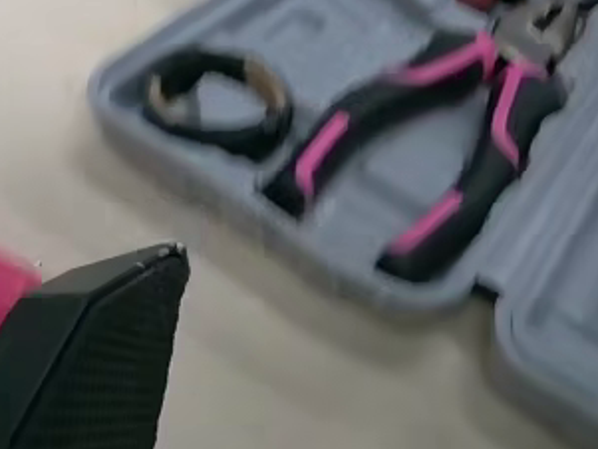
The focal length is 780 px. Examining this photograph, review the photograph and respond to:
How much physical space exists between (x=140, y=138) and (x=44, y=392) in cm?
15.7

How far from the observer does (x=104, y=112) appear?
222 millimetres

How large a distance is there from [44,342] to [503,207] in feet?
0.537

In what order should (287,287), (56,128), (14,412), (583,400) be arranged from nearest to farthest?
1. (14,412)
2. (583,400)
3. (287,287)
4. (56,128)

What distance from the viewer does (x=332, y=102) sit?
0.233 metres

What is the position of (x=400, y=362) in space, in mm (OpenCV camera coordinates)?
(26, 35, 200)

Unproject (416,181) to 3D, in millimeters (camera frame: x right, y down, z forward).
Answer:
(35, -13, 231)

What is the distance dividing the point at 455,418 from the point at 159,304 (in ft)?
0.392

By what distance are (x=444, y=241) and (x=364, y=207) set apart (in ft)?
0.101

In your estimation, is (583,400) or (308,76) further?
(308,76)

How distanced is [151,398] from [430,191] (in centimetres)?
15.1

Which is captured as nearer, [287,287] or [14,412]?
[14,412]

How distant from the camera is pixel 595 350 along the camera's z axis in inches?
7.65

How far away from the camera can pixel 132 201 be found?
0.229 metres

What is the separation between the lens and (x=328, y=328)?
8.06 inches

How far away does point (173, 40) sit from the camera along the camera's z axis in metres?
0.251

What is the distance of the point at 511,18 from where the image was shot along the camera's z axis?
0.279 metres

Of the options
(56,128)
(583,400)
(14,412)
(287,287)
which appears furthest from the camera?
(56,128)

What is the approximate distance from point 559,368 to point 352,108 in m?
0.096

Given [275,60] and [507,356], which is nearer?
[507,356]

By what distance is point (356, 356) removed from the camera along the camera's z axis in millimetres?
201

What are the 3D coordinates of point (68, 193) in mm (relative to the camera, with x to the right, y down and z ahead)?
(-64, -9, 229)

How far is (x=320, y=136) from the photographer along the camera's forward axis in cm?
22.0
